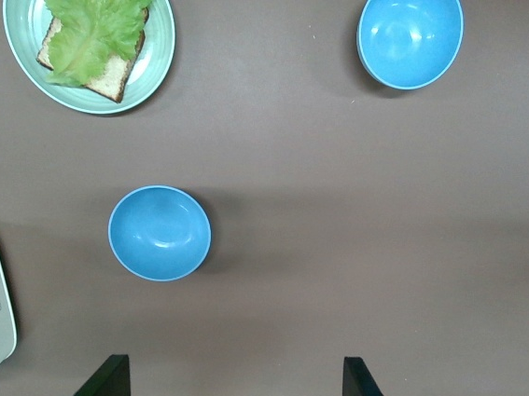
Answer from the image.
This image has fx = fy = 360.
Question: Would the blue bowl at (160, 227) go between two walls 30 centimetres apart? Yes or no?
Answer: yes

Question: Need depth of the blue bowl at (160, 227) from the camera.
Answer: 52.7 centimetres

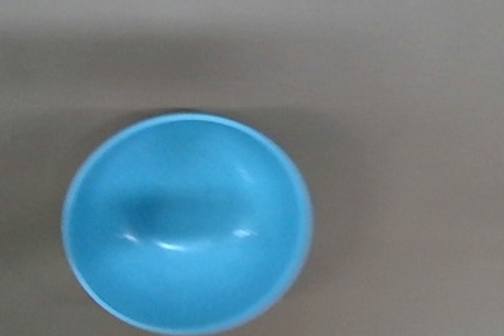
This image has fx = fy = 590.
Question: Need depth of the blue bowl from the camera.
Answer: 36.8 centimetres

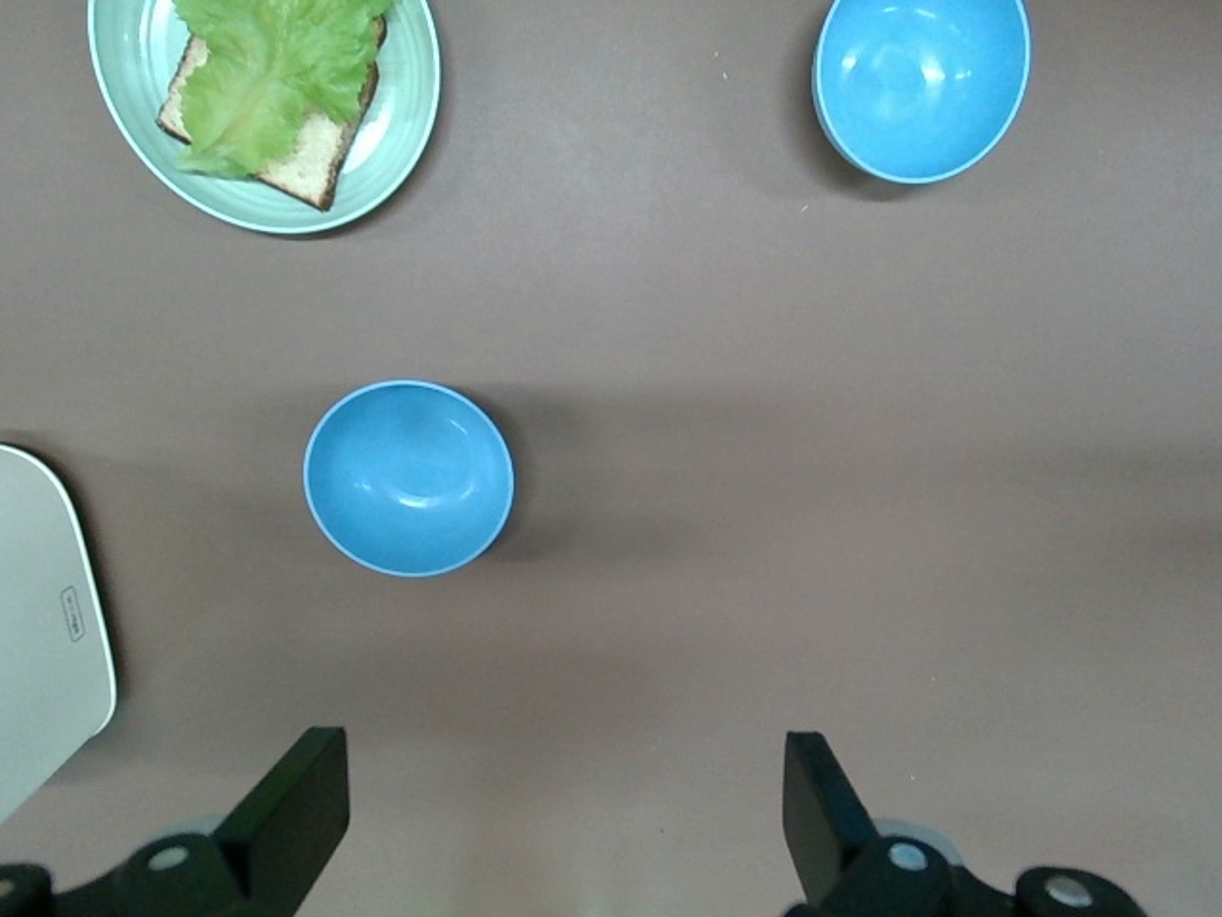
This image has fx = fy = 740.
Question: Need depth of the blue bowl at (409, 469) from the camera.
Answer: 52.7 centimetres

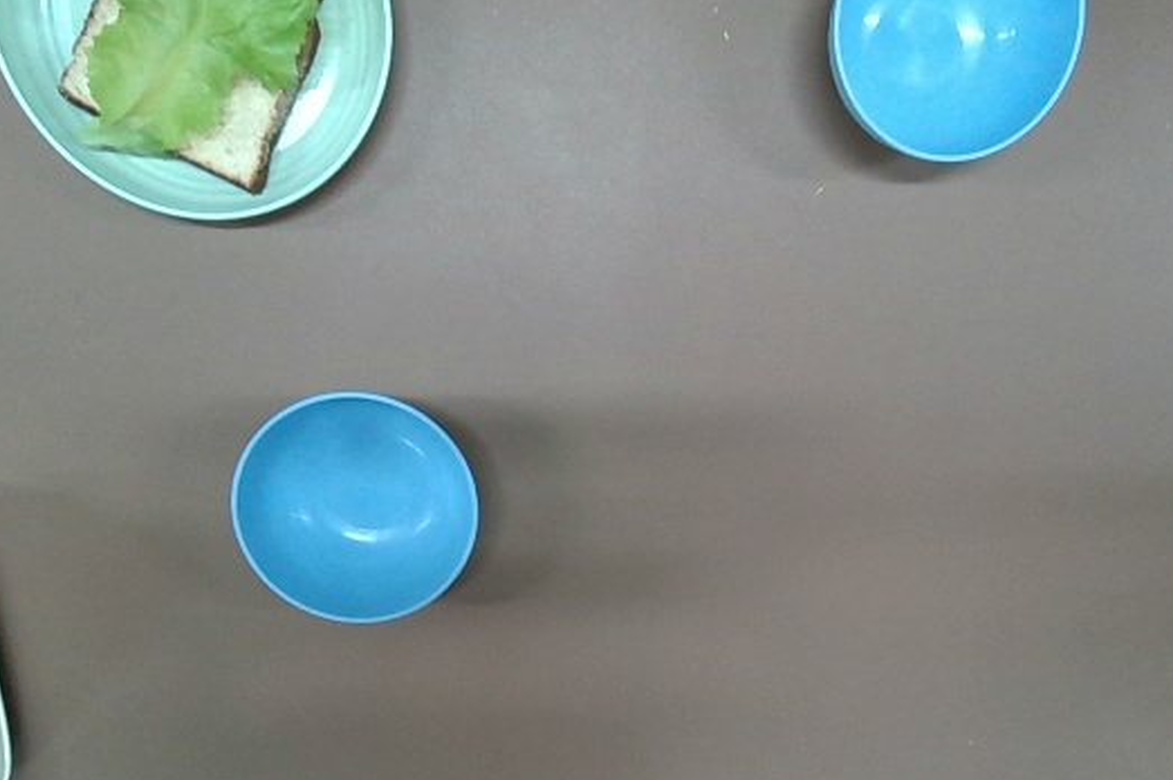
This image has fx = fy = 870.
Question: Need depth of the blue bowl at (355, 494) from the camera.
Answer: 52.7 centimetres

